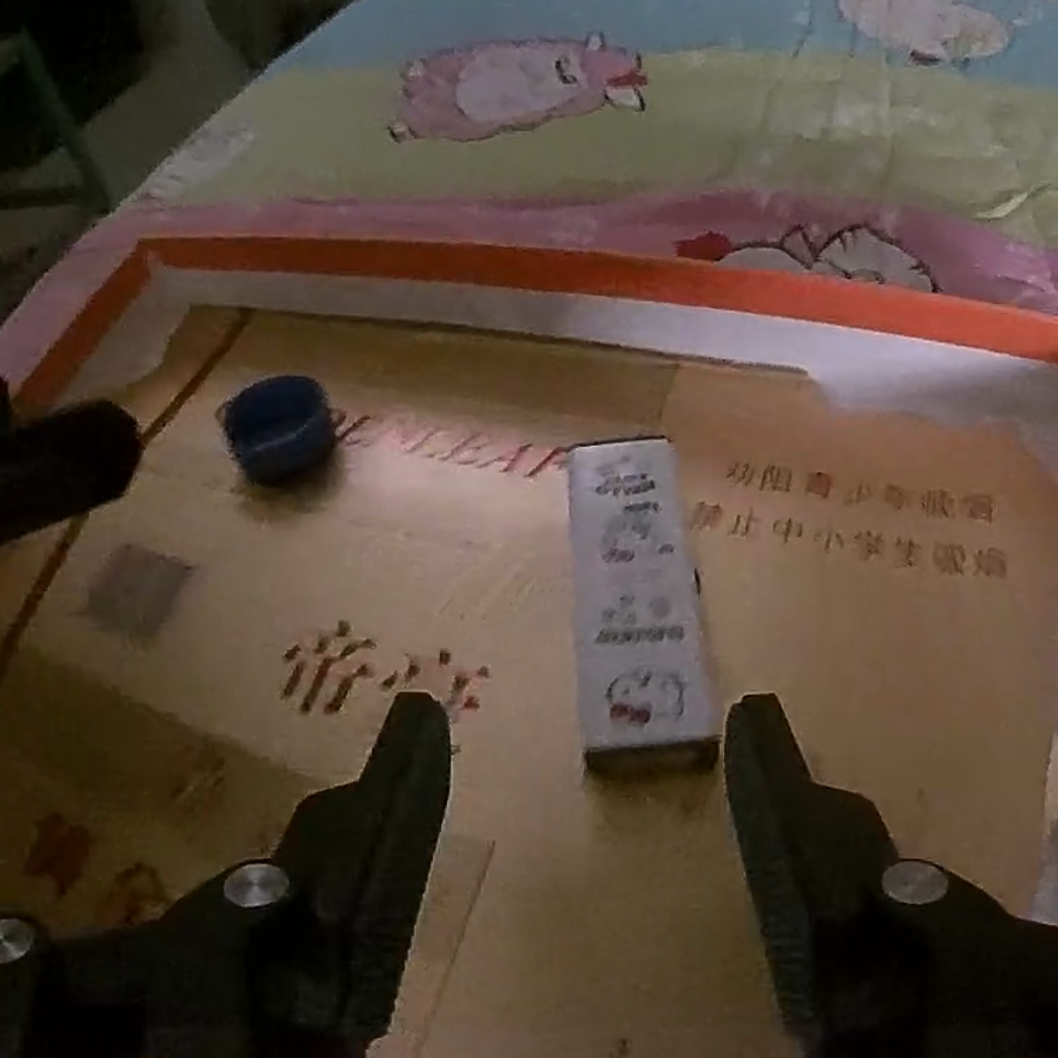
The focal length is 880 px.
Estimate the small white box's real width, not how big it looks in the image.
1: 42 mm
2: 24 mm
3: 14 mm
2
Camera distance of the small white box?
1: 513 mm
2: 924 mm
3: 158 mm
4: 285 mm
3
